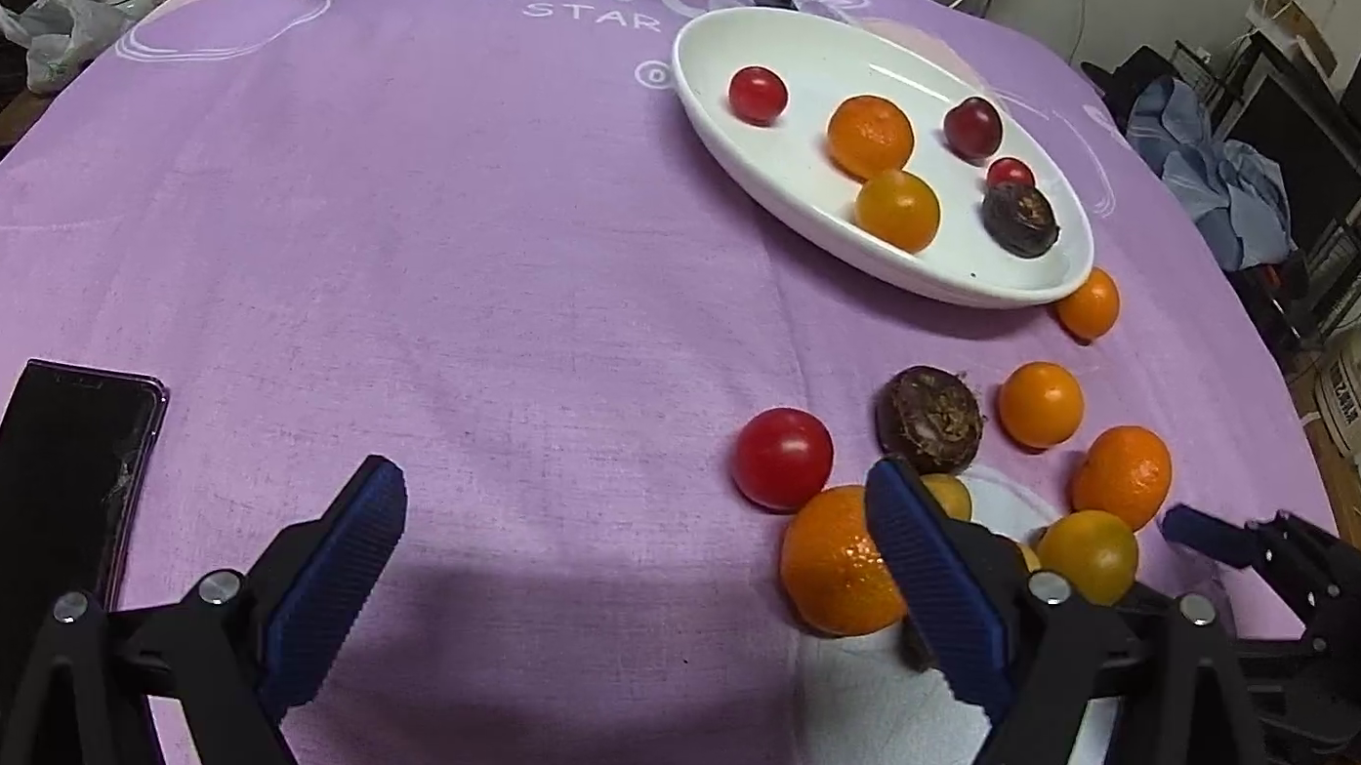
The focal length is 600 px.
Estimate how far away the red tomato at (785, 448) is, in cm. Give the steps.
Physical size ≈ 2.9 cm
Edges: (763, 505), (801, 411)
Size in the image = sqrt((801 - 763)^2 + (505 - 411)^2) = 101 px
Distance from the camera = focal length * physical size / size in the image = 600 * 2.9 / 101 = 17.2 cm
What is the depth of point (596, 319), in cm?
20.3
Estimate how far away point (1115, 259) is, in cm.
30.6
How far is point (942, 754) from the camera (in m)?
0.122
